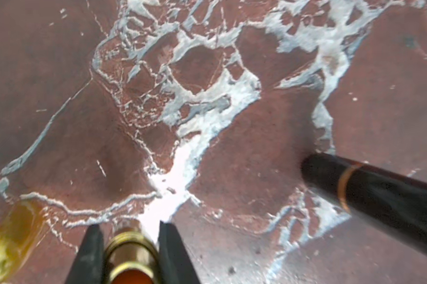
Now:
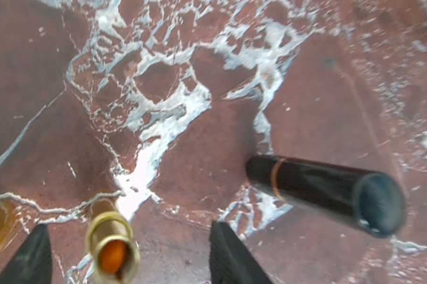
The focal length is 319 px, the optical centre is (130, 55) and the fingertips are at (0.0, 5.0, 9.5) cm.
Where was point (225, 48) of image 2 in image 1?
[278, 27]
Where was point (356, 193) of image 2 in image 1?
out of view
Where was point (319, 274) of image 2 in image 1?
out of view
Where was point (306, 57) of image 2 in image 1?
[380, 36]
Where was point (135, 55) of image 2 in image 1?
[171, 38]
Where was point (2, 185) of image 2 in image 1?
[26, 184]
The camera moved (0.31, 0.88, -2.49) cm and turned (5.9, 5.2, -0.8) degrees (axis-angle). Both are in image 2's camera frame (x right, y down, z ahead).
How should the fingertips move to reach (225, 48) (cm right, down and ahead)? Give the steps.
Same point in image 1: (278, 27)
Lens distortion: small
With the camera's turn undone = (278, 27) rotated by (-5.9, -5.2, 0.8) degrees = (244, 62)
Shift in x = 244 - 225 = 19 px
Pixels from centre = 244 - 130 = 114 px
Depth = (focal length * move right - pixels from centre * move ahead) / shift = (319 * 0.31 - 114 * (-2.49)) / 19 = (98.89 - (-283.86)) / 19 = 382.75 / 19 = 20.1 cm
Right of the camera = (x - centre x) * depth / focal length = (225 - 130) * 20.1 / 319 = 6.0 cm
Down from the camera = (y - centre y) * depth / focal length = (48 - 55) * 20.1 / 319 = -0.4 cm
From the fingertips = (right, down, depth) - fingertips = (6.0, -0.4, 20.1) - (0.0, 5.0, 9.5) = (6.0, -5.4, 10.6) cm
Between the fingers? no
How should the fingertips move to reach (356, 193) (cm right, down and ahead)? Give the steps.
Same point in image 1: out of view, so can't triangulate
Depth ≈ 10.8 cm
Right of the camera ≈ 7.7 cm
Down from the camera ≈ 4.4 cm
From the fingertips = (right, down, depth) - fingertips = (7.7, 4.4, 10.8) - (0.0, 5.0, 9.5) = (7.7, -0.6, 1.3) cm
Between the fingers? no
